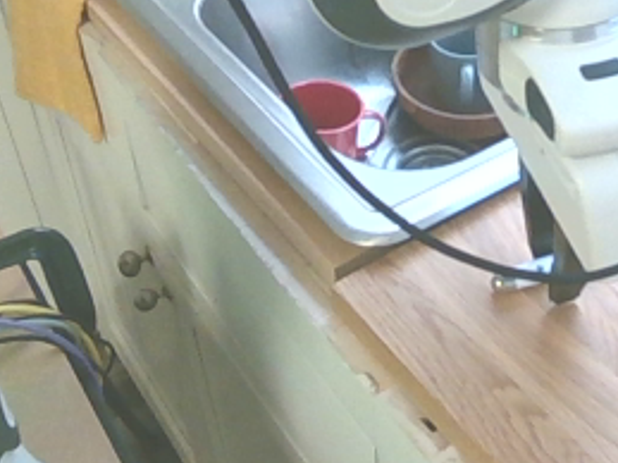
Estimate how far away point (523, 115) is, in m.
0.543
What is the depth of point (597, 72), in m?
0.451
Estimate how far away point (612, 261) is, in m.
0.467
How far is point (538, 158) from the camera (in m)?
0.531
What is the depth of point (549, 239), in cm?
63.0
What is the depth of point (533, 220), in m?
0.617
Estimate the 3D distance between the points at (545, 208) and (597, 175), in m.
0.171
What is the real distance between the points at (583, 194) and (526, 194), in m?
0.158
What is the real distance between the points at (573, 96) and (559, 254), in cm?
14.5
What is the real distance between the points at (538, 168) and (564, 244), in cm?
4.7
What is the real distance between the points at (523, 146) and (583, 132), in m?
0.123
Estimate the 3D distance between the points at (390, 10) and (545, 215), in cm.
26.5
